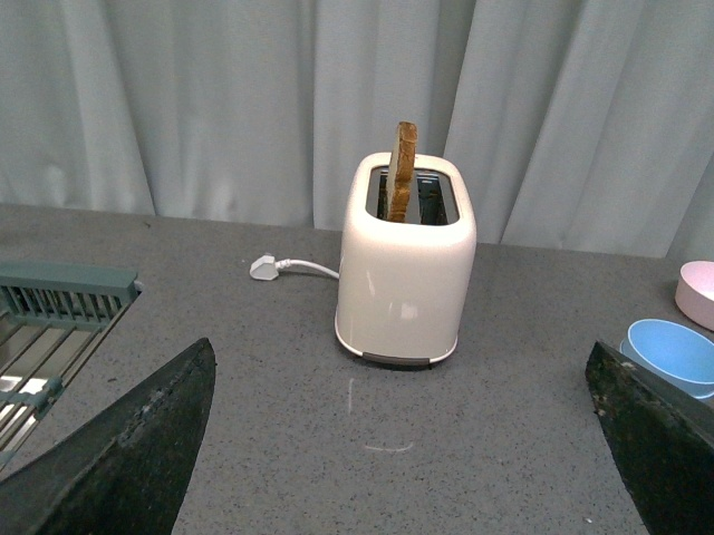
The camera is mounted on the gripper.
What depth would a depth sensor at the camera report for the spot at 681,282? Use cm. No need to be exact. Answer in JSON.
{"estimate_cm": 60}

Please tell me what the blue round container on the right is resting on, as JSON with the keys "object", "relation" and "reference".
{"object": "blue round container", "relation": "on", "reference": "grey table"}

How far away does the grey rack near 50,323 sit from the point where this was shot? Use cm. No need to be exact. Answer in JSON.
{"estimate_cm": 58}

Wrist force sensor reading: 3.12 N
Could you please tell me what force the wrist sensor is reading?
It reads 3.12 N.

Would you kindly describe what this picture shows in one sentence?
A white toaster with a slice of bread sticking out of it stands on a grey tabletop in front of pale curtains, with a grey-green rack on the left, a blue and a pink container on the right, and dark gripper fingers at the lower edges.

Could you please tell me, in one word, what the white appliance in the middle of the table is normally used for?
Toasting

